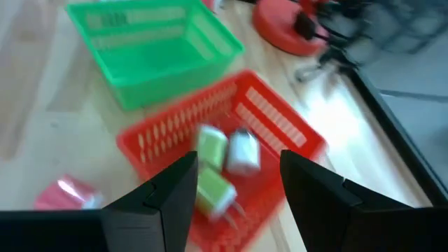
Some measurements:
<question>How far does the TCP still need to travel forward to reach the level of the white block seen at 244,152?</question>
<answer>9.3 cm more.</answer>
